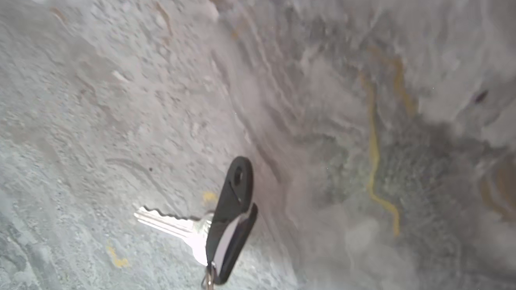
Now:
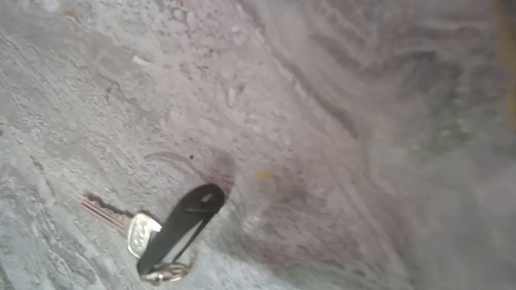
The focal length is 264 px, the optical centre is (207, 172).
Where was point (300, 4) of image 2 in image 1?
[258, 78]
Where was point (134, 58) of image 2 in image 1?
[115, 72]
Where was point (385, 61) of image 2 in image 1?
[306, 135]
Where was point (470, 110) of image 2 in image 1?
[349, 180]
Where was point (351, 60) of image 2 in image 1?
[285, 127]
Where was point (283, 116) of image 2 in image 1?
[232, 154]
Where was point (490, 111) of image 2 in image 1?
[359, 183]
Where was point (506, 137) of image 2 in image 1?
[365, 202]
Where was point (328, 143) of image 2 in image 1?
[260, 182]
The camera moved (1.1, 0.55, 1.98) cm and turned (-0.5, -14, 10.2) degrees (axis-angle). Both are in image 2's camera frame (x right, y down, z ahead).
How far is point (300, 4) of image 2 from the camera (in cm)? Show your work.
In image 1: (258, 78)
Lens distortion: small, but non-square pixels can throw off triangulation
Depth by eye ~ 8.1 cm
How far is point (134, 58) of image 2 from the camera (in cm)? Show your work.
In image 1: (115, 72)
Lens distortion: small, but non-square pixels can throw off triangulation
Depth by eye ~ 10.9 cm
